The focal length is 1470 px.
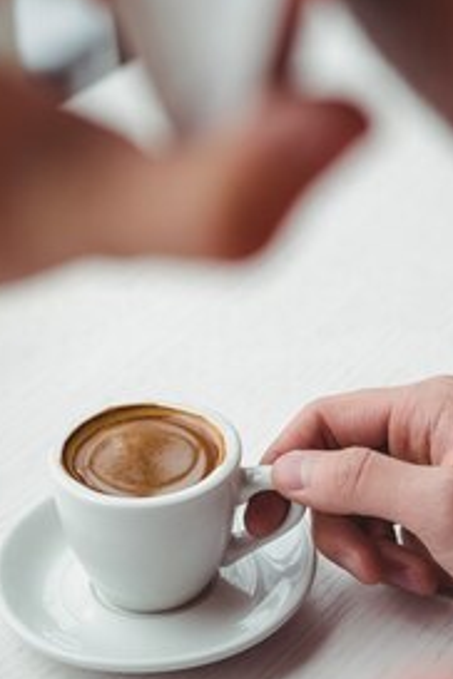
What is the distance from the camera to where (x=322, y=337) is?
896 mm

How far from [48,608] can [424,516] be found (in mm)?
174

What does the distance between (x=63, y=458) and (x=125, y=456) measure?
0.10 ft

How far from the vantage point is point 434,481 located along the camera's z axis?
0.65 meters

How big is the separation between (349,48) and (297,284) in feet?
1.53

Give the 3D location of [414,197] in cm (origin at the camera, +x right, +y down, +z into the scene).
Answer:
(14, -11, 109)

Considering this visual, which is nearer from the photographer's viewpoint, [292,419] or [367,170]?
[292,419]

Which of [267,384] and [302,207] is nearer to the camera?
[302,207]

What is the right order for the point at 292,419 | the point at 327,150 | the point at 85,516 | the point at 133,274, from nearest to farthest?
the point at 327,150
the point at 85,516
the point at 292,419
the point at 133,274

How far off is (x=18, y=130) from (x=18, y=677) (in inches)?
14.0

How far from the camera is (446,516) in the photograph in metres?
0.64

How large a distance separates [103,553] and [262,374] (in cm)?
23

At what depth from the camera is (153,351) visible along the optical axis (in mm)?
891

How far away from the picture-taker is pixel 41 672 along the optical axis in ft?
2.13

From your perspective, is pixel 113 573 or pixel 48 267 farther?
pixel 113 573

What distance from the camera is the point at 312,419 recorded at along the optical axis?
0.72m

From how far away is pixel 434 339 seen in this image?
888 mm

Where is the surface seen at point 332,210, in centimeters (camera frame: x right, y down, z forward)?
(8, -9, 106)

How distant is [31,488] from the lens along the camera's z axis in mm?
767

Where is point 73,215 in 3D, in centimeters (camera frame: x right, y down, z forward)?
(-4, -3, 36)

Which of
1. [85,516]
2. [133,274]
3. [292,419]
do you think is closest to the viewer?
[85,516]

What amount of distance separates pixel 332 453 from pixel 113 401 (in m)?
0.19

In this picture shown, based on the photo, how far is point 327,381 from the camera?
0.85 m
